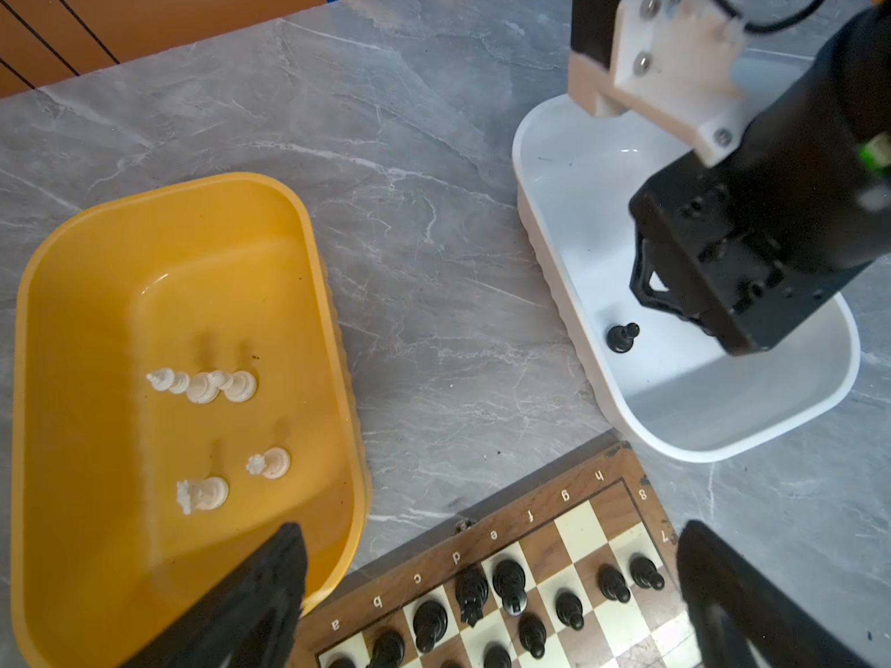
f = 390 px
| gripper-frame up/down to the white bracket at (670, 65) (inches; count down as positive) | -4.1 |
| depth at the white bracket at (670, 65) (inches) | 5.9 |
| the white bracket at (670, 65) left-right relation to gripper | right |
